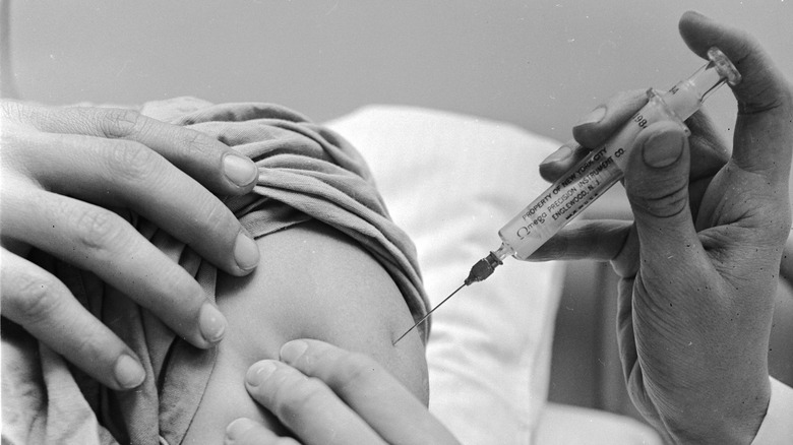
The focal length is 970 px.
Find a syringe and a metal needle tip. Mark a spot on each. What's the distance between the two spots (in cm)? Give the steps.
Syringe: pixel (598, 170), depth ≈ 30.2 cm
Metal needle tip: pixel (427, 315), depth ≈ 31.7 cm
Difference in the image plane ≈ 7.0 cm
Depth difference = 31.7 - 30.2 = 1.5 cm
Total distance = √(difference in the image plane² + depth difference²) = √(7.0² + 1.5²) = 7.2 cm
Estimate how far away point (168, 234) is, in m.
0.279
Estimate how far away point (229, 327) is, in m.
0.282
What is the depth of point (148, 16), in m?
0.381
